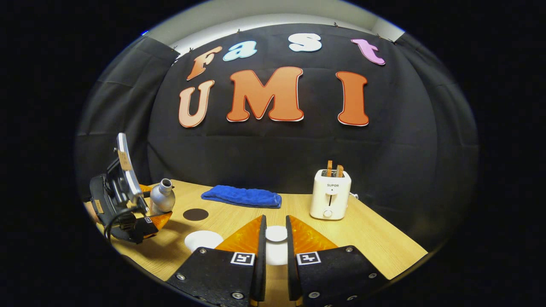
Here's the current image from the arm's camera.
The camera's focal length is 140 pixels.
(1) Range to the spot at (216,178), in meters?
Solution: 0.703
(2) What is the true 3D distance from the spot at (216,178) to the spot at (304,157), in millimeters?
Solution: 484
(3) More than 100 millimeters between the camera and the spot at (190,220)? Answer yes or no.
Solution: yes
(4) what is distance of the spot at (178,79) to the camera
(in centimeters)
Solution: 75.1
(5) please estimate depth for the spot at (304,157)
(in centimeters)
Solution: 59.3
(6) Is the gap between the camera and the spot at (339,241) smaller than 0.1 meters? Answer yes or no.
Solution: no
